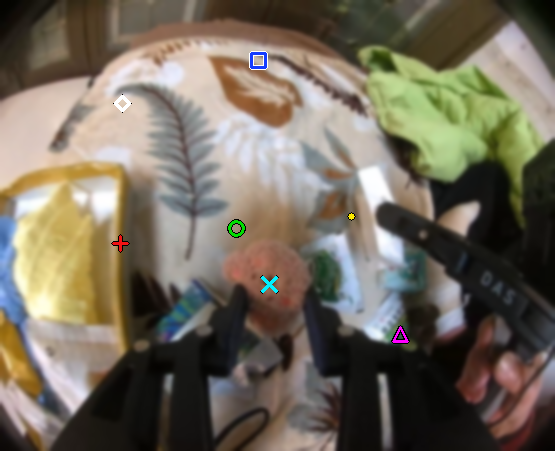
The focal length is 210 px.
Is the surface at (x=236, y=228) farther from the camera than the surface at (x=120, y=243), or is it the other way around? the surface at (x=236, y=228)
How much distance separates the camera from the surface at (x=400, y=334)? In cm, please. 20.5 centimetres
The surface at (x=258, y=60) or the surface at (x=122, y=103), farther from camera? the surface at (x=258, y=60)
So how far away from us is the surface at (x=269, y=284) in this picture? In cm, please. 11.3 centimetres
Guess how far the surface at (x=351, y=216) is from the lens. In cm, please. 23.8 centimetres
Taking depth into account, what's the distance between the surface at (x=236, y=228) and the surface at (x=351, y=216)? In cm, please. 13.6 centimetres
